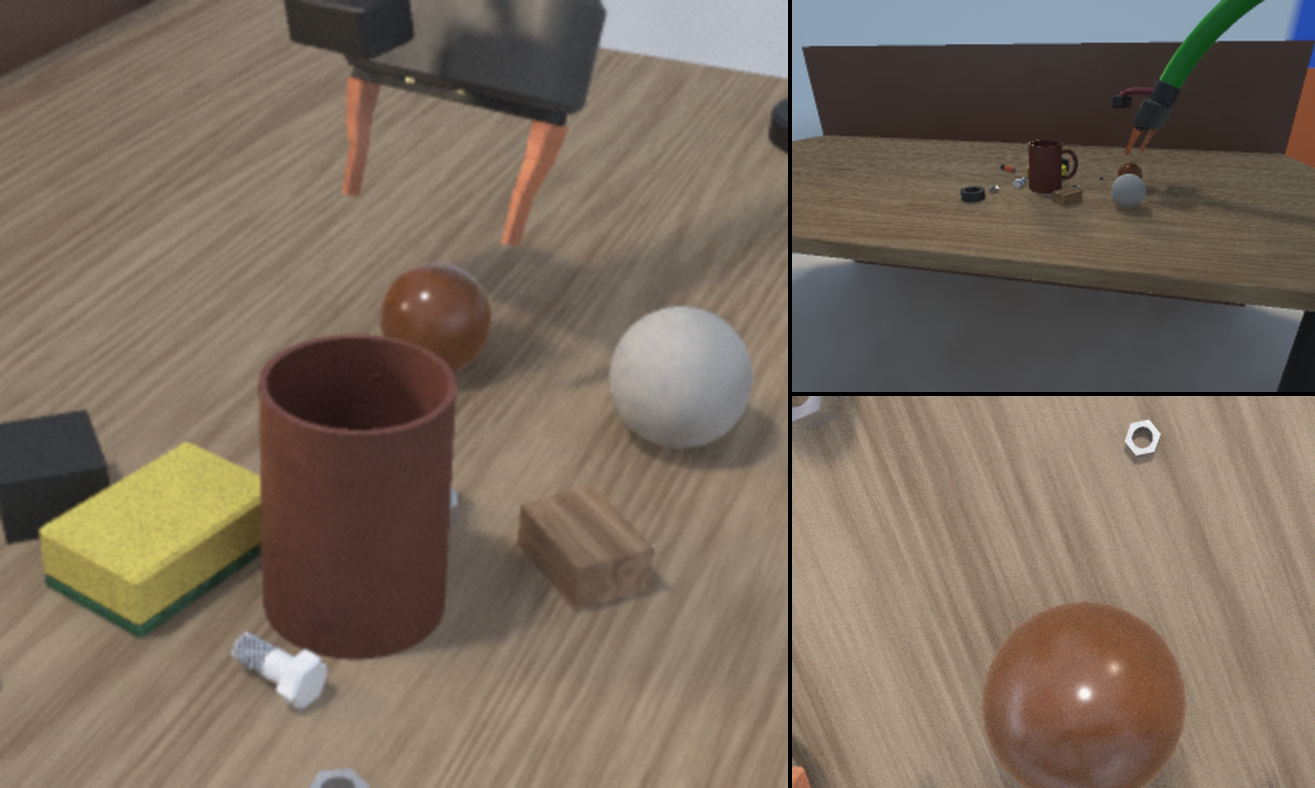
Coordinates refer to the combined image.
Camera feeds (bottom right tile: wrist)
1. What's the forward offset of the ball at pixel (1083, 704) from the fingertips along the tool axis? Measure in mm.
About 26mm, forward only.
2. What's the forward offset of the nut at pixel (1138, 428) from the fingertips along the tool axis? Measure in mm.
About 99mm, forward only.
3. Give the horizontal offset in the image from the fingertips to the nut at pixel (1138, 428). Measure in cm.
It's 1.2cm to the right.
